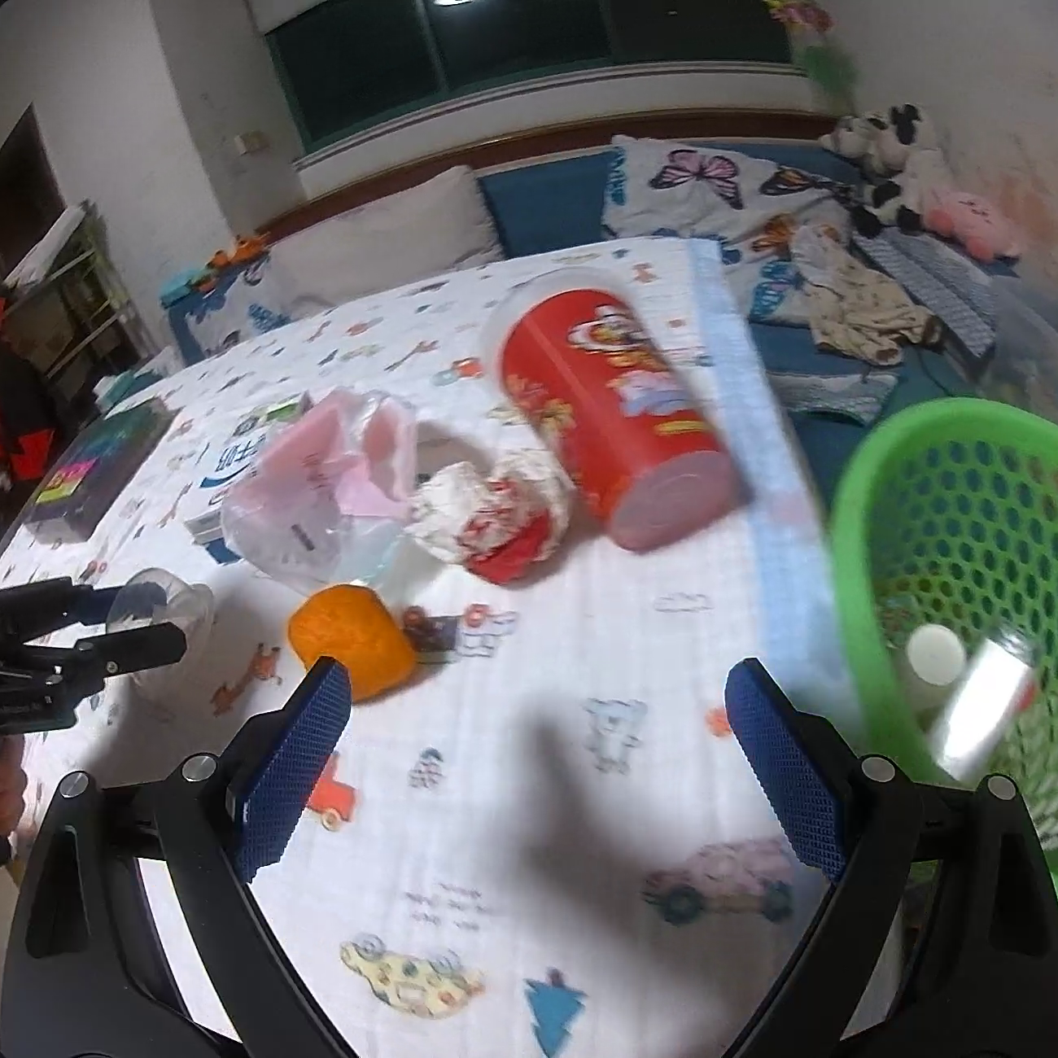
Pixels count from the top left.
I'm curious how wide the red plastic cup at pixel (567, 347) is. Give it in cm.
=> Around 5.7 cm, I'd say.
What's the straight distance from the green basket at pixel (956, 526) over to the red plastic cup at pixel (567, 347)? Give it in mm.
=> I get 278 mm.
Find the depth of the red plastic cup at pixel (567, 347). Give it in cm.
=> I'd estimate 19.7 cm.
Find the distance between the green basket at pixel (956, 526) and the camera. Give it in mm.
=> Its depth is about 245 mm.
